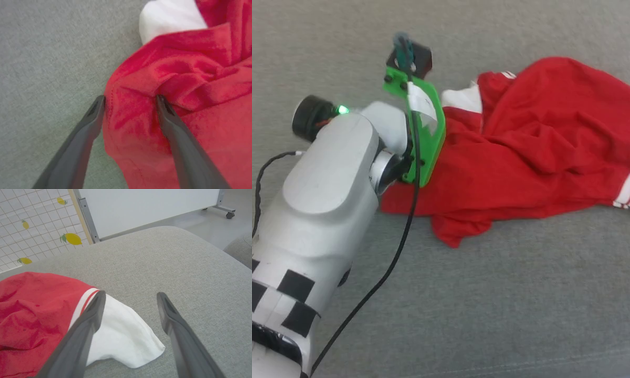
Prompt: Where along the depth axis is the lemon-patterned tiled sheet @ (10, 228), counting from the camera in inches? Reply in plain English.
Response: The lemon-patterned tiled sheet @ (10, 228) sits 26.4 in from the camera.

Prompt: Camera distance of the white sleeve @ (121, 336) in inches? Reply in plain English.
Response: Looking through the camera, the white sleeve @ (121, 336) is about 6.5 in away.

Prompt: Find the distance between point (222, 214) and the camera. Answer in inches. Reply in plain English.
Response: Point (222, 214) is at a depth of 45.8 in.

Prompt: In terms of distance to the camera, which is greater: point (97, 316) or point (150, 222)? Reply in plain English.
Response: Seen from the camera, of point (97, 316) and point (150, 222) the further one is point (150, 222).

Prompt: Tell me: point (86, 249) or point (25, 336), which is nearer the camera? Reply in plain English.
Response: In this photo, of point (86, 249) and point (25, 336), the one closer to the camera is point (25, 336).

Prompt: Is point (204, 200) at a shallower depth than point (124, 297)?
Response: nope

